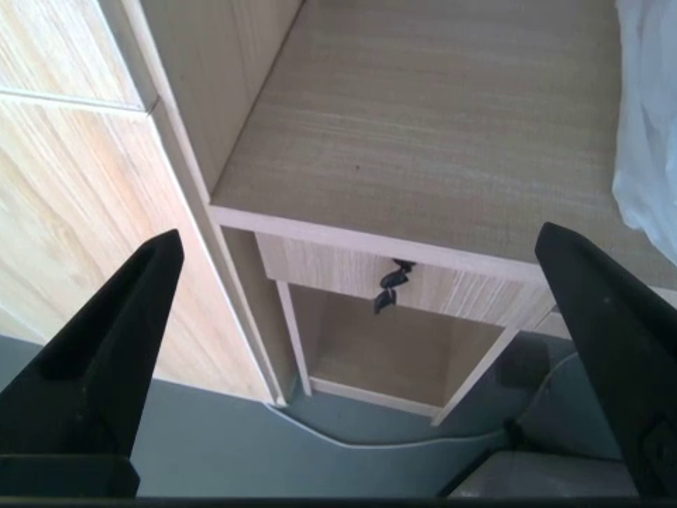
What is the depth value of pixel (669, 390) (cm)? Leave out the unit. 8
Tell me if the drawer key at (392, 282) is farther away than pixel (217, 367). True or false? false
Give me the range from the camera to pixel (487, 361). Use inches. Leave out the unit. 25
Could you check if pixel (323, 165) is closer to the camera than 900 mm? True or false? true
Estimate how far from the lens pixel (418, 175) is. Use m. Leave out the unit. 0.42
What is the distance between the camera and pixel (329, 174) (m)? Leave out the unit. 0.42
